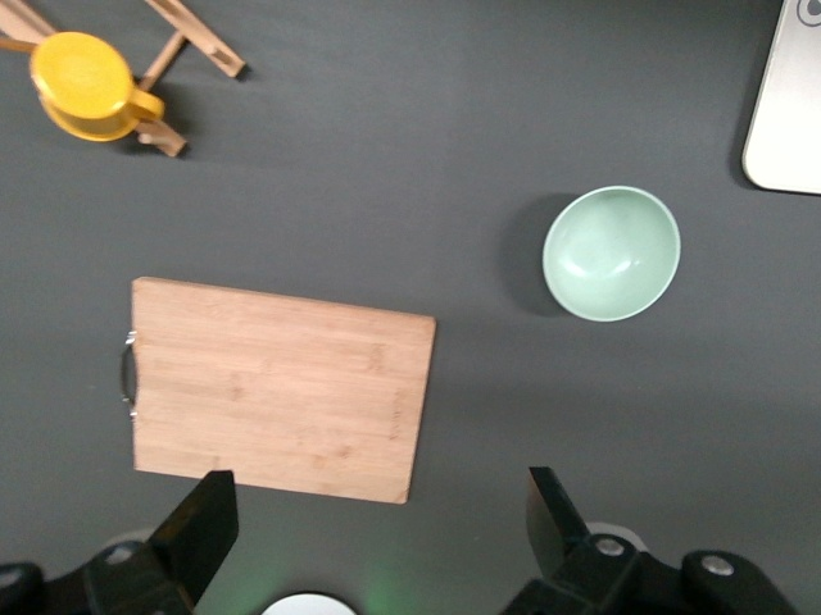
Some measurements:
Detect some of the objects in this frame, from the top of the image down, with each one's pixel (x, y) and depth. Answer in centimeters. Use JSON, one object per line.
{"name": "yellow mug", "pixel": [84, 85], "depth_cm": 39.7}
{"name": "light green bowl", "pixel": [613, 251], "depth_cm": 52.9}
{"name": "wooden cutting board", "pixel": [275, 391], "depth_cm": 56.6}

